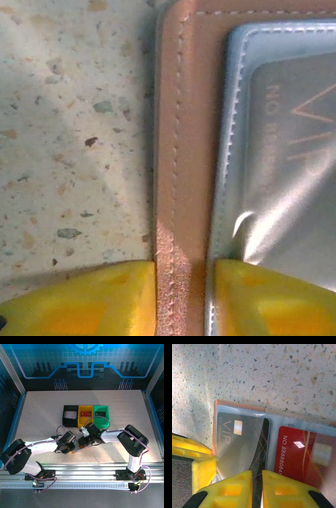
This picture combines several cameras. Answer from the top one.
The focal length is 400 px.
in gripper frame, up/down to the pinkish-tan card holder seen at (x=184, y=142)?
Up 0.037 m.
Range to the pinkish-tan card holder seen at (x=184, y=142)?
About 0.075 m.
